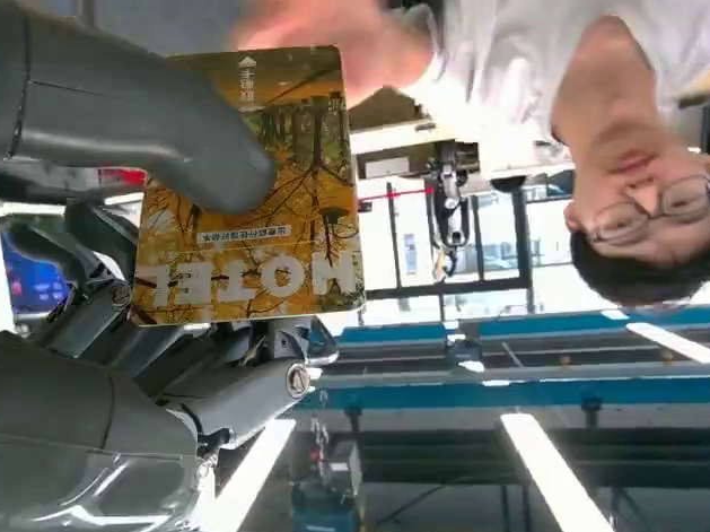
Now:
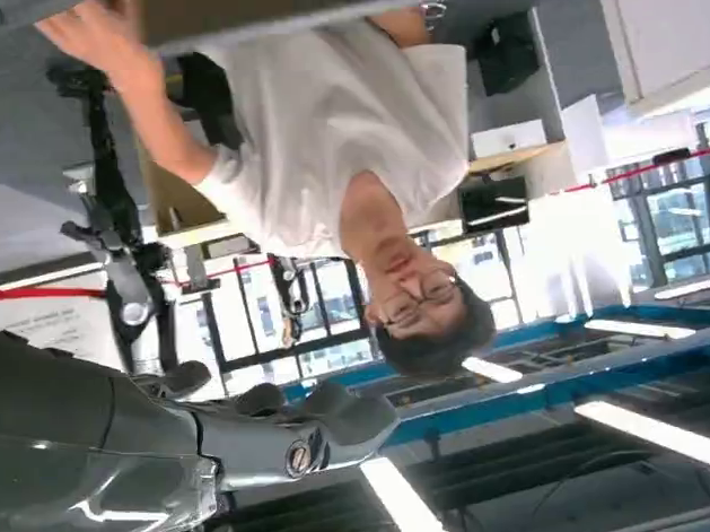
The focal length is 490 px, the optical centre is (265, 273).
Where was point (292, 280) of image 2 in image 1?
[455, 209]
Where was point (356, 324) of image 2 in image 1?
[514, 273]
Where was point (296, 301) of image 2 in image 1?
[455, 232]
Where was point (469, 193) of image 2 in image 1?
out of view
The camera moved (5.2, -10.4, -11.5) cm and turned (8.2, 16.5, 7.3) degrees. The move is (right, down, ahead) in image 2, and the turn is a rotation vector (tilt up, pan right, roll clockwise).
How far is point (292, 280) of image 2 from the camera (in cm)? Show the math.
In image 1: (455, 209)
Lens distortion: small
Corrected for the turn = (455, 209) rotated by (-8.2, -16.5, -7.3) degrees = (300, 268)
Shift in y = 268 − 280 = -12 px
Pixels from centre = 268 − 273 = -5 px
Depth = (focal length × move down − pixels from centre × move ahead) / shift = (490 × (-10.4) − (-5) × (-11.5)) / (-12) = (-5096 − 57.5) / (-12) = -5153.5 / (-12) = 429.5 cm
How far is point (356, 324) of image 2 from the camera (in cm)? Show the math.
In image 1: (514, 273)
Lens distortion: small
Corrected for the turn = (514, 273) rotated by (-8.2, -16.5, -7.3) degrees = (359, 320)
Shift in y = 320 − 324 = -4 px, too small to triangulate
Depth by eye ≈ 862.4 cm
